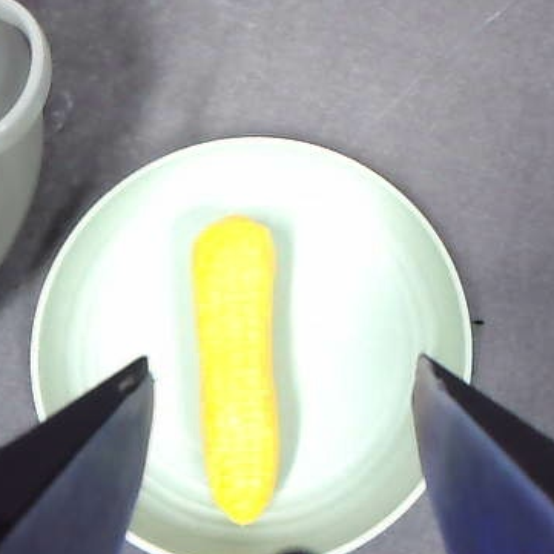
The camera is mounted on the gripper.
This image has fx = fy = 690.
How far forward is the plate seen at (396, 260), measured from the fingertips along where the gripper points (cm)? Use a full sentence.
Along where the gripper points, the separation between its tips and the plate is 20.3 centimeters.
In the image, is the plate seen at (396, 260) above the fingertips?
Yes.
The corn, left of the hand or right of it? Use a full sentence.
To line up with the corn, the gripper must shift left.
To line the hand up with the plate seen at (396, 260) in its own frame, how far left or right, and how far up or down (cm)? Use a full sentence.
Aligning the claw with the plate seen at (396, 260) in the gripper frame takes 5.6 centimeters right and 6.2 centimeters down.
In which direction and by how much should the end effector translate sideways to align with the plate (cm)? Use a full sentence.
Centering the tool tip on the plate calls for a sideways translation of 5.6 centimeters right.
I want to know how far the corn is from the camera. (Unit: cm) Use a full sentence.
The distance from the camera to the corn is 29.9 centimeters.
